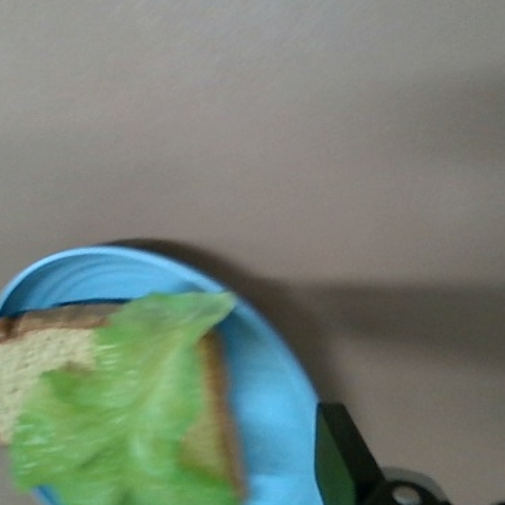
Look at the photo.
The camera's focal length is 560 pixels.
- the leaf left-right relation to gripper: left
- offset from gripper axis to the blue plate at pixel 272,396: 49 millimetres to the right, 39 millimetres down
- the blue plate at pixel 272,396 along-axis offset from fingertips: 96 millimetres
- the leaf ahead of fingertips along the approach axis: 86 millimetres
